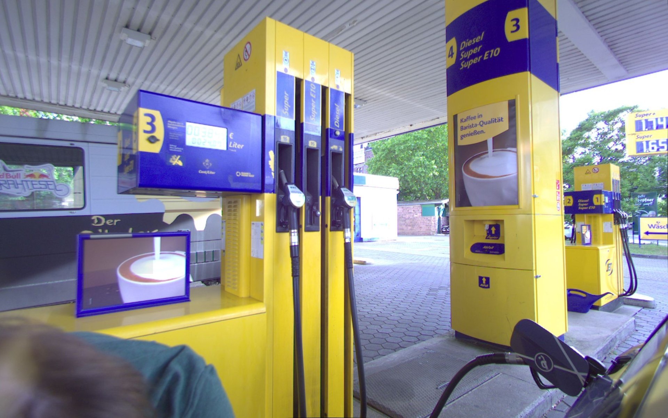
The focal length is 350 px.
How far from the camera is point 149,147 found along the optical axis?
1322 mm

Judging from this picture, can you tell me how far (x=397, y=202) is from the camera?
25.7 metres

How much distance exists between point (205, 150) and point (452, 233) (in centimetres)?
316

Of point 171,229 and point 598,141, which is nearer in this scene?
point 171,229

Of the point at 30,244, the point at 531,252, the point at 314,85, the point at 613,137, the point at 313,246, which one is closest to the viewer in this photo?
the point at 314,85

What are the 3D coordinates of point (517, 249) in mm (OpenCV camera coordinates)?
(9914, 2251, 18174)

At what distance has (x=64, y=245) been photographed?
4.21 metres

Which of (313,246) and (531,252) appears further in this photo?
(531,252)

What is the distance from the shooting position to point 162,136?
4.24 ft

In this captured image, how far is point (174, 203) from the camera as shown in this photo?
4951 mm

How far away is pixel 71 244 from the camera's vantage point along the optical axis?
427 centimetres

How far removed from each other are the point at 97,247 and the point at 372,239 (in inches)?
806

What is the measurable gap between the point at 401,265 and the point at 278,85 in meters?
9.61

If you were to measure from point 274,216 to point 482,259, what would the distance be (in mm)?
12630

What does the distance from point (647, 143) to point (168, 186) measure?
21.8 meters

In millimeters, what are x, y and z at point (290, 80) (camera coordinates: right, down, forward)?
(-167, -510, 1473)

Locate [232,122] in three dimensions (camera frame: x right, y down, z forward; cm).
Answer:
(-39, -32, 140)

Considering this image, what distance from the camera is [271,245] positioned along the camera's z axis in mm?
19988

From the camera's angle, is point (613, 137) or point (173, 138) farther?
point (613, 137)

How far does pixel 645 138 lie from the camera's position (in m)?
16.4

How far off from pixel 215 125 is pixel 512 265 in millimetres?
12207

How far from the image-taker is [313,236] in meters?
10.5

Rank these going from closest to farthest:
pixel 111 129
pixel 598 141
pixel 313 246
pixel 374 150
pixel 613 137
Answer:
pixel 111 129
pixel 313 246
pixel 598 141
pixel 613 137
pixel 374 150
